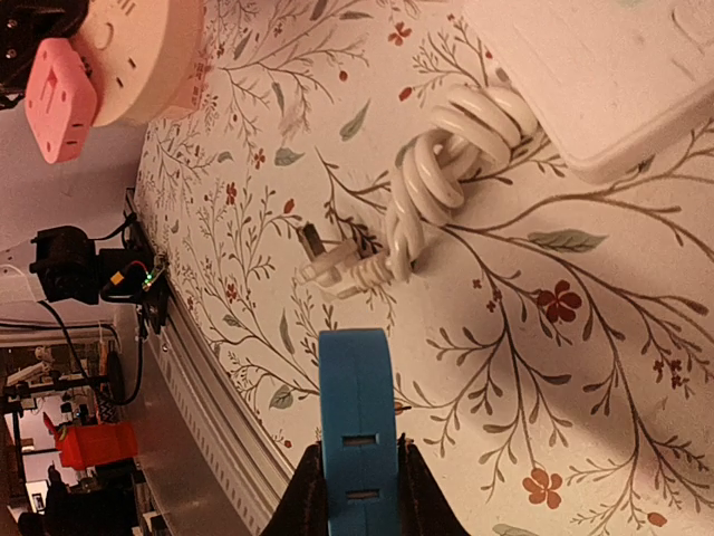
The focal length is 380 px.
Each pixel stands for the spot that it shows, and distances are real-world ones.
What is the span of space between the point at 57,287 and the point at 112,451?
1.450 feet

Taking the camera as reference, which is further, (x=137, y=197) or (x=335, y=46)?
(x=137, y=197)

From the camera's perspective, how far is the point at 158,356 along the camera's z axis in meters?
0.424

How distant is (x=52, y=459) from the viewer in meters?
2.042

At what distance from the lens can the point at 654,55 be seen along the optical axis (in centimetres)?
6.9

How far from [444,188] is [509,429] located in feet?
0.312

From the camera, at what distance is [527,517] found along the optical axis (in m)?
0.122

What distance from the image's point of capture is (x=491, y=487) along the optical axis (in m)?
0.135

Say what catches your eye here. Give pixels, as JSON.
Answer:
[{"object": "white cord", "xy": [446, 166]}]

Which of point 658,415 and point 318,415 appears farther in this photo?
point 318,415

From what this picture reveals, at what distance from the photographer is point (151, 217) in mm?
454

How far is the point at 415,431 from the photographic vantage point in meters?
0.163

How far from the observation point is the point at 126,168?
56.2cm

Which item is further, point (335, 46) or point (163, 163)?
point (163, 163)

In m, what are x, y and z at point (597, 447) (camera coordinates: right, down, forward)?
(0.085, 0.064, 0.106)

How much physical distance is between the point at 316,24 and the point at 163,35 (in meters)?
0.112

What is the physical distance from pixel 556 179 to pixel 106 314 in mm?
826

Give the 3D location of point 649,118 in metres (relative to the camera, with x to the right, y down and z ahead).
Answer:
(0.075, -0.038, 0.073)
